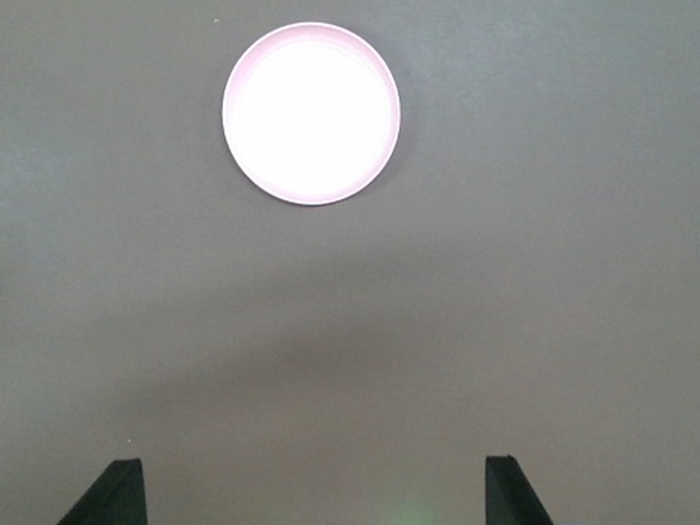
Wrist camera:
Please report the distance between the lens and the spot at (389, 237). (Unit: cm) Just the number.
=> 69.0
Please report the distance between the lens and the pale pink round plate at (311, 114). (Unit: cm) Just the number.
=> 65.1
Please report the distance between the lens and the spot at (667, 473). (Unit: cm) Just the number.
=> 74.3
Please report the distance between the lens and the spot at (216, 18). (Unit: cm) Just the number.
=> 64.6
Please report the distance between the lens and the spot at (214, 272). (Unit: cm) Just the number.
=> 70.4
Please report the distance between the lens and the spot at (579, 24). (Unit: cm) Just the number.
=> 63.8
